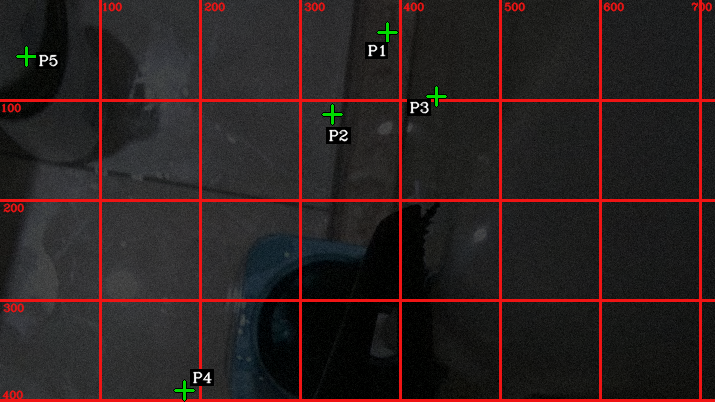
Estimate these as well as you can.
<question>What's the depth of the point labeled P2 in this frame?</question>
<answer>Maybe 55.7 cm.</answer>
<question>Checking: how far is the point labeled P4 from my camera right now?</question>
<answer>Looks like 50.8 cm.</answer>
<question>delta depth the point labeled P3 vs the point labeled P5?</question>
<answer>Roughly 20.1 cm farther from the camera.</answer>
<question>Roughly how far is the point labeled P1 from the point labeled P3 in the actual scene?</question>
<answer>Looks like 6.2 cm.</answer>
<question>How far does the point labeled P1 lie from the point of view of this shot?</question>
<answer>The camera is 51.8 cm from the point labeled P1.</answer>
